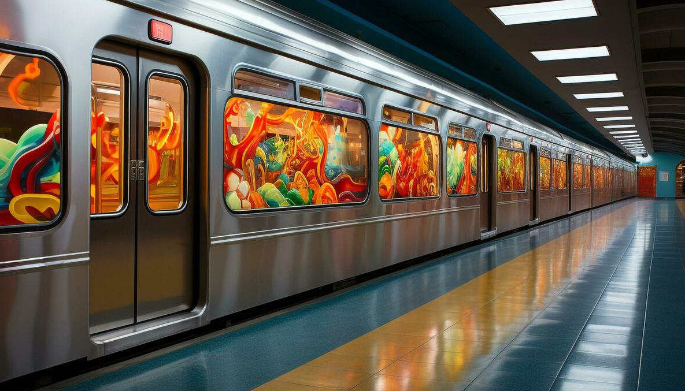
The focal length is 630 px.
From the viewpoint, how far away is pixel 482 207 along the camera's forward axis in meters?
13.1

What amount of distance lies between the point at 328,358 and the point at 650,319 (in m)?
3.01

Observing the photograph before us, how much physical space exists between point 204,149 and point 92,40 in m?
1.22

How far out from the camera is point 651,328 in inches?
203

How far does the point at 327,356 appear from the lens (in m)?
4.47

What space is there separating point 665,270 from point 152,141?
709cm

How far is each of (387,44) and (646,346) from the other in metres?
8.36

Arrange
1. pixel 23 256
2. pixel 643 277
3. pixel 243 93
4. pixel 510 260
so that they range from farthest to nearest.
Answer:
pixel 510 260 → pixel 643 277 → pixel 243 93 → pixel 23 256

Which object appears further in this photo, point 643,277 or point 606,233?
point 606,233

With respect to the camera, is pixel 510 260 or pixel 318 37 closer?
pixel 318 37

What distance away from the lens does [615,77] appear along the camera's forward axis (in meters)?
13.8

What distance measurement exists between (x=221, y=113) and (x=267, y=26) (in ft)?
3.14

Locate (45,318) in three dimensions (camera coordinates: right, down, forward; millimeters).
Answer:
(-1678, 695, 3680)

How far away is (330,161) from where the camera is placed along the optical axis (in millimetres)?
6648

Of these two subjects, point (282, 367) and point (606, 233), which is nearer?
point (282, 367)

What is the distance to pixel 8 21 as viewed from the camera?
135 inches

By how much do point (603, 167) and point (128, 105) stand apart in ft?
103

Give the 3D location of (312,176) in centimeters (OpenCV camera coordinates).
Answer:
(-30, -19, 632)

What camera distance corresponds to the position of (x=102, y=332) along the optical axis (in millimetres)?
4223

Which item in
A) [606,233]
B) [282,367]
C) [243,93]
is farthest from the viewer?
[606,233]

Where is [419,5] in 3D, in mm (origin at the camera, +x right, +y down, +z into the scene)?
(1239, -3058, 10064)

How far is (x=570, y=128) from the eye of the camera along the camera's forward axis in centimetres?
3249

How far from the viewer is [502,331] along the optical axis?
5121mm
